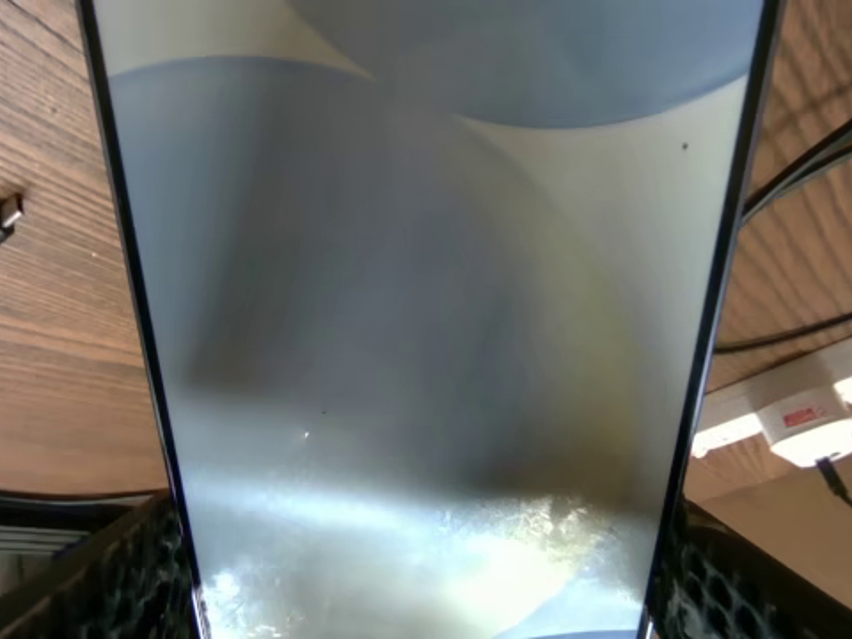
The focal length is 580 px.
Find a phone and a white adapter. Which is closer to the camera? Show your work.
Phone: at (430, 178), depth ~ 6.9 cm
White adapter: at (785, 405), depth ~ 36.0 cm
Comparison: 6.9 < 36.0
Closer: phone
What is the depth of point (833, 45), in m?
0.17
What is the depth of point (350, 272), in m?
0.07
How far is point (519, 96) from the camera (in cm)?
6.5
